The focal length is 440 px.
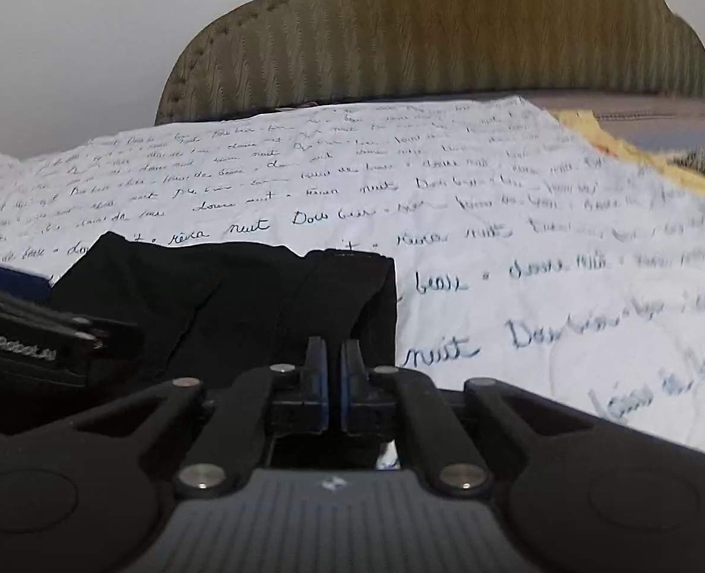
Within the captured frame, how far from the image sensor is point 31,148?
1.132 meters

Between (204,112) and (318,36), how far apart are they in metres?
0.382

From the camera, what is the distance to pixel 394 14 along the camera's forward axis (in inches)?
43.99

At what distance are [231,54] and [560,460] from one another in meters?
1.248

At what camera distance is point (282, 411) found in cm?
9.7

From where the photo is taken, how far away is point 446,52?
120.5 centimetres

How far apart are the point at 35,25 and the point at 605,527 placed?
5.332ft

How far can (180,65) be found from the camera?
1.050 m

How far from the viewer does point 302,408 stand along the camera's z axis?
98 millimetres

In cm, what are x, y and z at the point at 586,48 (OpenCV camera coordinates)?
(83.8, -83.6, 125.8)

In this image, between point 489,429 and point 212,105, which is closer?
point 489,429

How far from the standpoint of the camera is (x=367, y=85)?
1.191 metres

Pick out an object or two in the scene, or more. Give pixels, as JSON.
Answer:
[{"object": "pants", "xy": [240, 310]}]

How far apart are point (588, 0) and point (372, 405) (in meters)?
1.732

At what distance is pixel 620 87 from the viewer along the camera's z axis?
4.368 feet

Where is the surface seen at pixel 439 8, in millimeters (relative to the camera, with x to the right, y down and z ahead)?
(266, -834, 1135)

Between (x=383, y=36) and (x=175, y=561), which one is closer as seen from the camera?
(x=175, y=561)

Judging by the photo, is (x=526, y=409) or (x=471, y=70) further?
(x=471, y=70)
